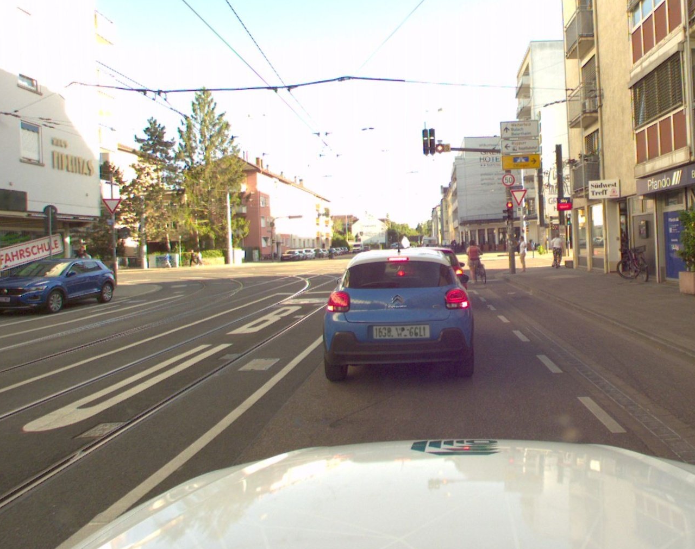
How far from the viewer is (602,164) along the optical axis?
17268 millimetres

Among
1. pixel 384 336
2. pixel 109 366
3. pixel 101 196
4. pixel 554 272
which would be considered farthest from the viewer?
pixel 101 196

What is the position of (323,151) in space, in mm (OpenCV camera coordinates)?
(-752, -4903, 21404)

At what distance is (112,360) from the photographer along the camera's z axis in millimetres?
8475

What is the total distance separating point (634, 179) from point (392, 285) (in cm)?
1248

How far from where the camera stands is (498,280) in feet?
66.1

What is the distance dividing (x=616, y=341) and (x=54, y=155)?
23358mm

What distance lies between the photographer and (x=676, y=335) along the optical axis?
6.75m

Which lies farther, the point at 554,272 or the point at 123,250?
the point at 123,250

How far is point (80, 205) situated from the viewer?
25.4 metres

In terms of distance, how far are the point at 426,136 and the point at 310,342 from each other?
16.0 m

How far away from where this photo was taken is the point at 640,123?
12668mm

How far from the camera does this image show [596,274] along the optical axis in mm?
17270

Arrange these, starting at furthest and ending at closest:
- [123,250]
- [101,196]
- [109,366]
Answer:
[123,250] → [101,196] → [109,366]

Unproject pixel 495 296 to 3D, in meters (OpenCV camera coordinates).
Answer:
(4.40, 0.64, 14.84)

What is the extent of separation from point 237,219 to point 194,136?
34.1 ft

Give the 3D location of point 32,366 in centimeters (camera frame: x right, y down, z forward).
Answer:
(-424, 122, 848)

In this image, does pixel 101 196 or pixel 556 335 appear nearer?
pixel 556 335

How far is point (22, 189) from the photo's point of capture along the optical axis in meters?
22.1

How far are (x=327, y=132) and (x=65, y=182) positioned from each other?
1238cm

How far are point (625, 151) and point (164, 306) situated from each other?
48.3 ft

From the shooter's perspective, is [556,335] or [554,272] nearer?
[556,335]

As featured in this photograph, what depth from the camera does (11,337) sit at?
12119 mm
